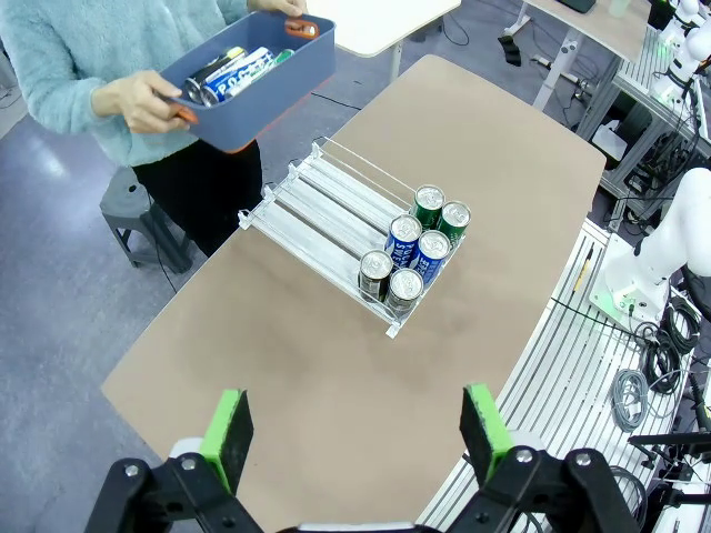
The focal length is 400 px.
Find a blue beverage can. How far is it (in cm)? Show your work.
Location: (406, 228)
Edges: (389, 235), (415, 245)
Span in the image = √((415 − 389)² + (245 − 235)²) = 28 px
Physical span ≈ 4.4 cm
Depth = focal length × physical span / span in the image = 400 × 4.4 / 28 = 62.9 cm
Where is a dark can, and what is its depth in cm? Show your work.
Location: (376, 263)
Edges: (360, 270), (388, 277)
Span in the image = √((388 − 360)² + (277 − 270)²) = 29 px
Physical span ≈ 4.5 cm
Depth = focal length × physical span / span in the image = 400 × 4.5 / 29 = 62.1 cm
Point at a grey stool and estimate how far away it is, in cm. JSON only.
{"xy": [129, 211], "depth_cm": 131.9}
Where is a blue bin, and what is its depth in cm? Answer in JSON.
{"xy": [228, 124], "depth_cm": 54.9}
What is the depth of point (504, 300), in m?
0.745
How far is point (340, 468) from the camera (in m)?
0.611
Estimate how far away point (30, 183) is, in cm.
185.5
